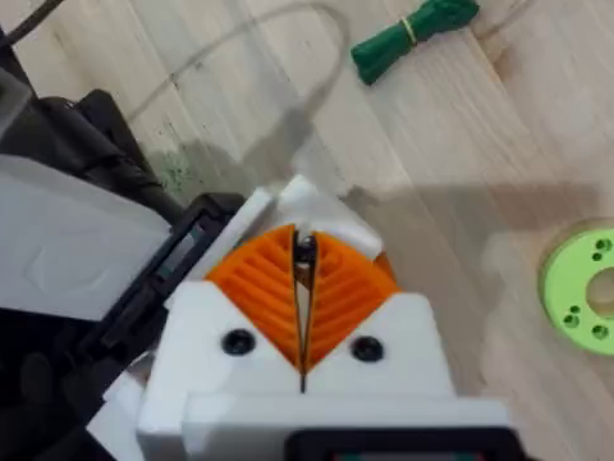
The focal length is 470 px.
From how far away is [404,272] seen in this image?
14.99 inches

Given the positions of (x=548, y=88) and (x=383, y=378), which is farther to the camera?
(x=548, y=88)

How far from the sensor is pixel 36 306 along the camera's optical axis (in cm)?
18.9

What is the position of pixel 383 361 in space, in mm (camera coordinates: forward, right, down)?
(116, 19, 32)

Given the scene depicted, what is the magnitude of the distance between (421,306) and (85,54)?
424 mm

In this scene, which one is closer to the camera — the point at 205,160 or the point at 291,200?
the point at 291,200

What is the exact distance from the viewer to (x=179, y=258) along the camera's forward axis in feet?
0.692

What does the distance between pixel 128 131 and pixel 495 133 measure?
1.028 ft

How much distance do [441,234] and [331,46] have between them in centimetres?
17.5

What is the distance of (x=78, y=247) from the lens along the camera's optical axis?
7.31 inches

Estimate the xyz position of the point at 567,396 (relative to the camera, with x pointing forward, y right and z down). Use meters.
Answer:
(0.362, 0.196, 0.125)

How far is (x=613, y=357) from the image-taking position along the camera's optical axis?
35.3cm

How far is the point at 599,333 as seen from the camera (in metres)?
0.339

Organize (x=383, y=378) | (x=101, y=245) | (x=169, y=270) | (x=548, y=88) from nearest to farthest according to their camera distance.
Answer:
1. (x=383, y=378)
2. (x=101, y=245)
3. (x=169, y=270)
4. (x=548, y=88)

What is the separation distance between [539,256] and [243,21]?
0.303 meters

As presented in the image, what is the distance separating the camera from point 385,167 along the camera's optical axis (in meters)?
0.377

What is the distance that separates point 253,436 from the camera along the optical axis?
0.325ft

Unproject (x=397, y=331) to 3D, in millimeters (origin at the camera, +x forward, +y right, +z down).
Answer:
(125, 24, 26)

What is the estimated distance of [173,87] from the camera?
412 mm

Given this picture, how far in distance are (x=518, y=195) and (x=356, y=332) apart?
0.280 meters

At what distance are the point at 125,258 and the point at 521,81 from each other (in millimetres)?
305

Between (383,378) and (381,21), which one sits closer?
(383,378)

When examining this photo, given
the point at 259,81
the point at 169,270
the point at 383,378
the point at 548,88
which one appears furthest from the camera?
the point at 259,81
